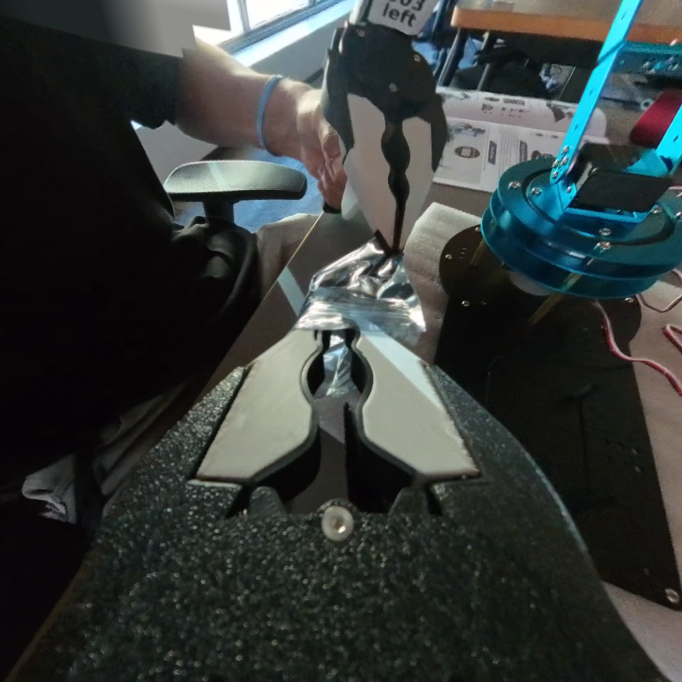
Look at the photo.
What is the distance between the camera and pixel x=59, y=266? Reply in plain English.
The depth is 21.3 centimetres.
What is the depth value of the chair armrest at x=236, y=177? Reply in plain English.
The depth is 47.9 centimetres.
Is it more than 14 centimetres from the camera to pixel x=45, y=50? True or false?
true
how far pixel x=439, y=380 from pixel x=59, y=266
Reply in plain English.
Looks like 27.8 centimetres.
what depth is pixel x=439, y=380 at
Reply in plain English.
I'd estimate 8.9 centimetres.
